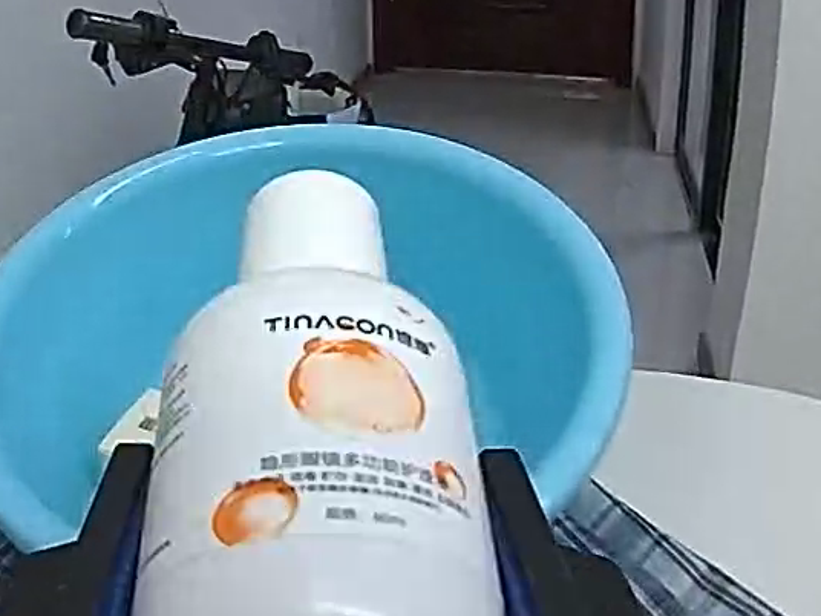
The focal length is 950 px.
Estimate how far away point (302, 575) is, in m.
0.079
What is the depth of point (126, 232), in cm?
48.5
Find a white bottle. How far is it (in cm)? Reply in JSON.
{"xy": [322, 613], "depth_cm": 7.6}
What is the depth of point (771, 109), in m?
1.303
